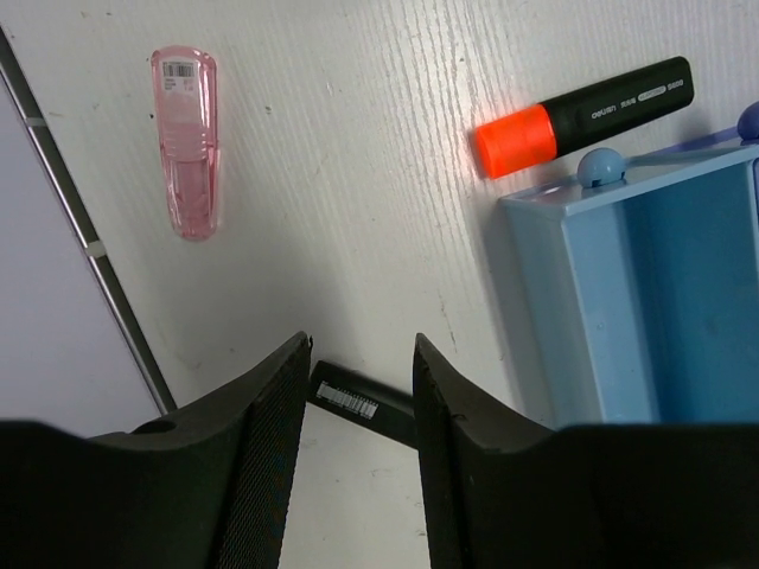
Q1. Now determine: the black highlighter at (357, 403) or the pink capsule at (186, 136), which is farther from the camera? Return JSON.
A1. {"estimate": "black highlighter"}

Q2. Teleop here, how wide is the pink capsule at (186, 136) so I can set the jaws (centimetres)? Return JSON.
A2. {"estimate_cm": 2.6}

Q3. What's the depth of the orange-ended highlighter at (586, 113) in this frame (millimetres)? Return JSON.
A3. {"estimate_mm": 215}

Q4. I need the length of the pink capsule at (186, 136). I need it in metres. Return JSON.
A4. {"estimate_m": 0.087}

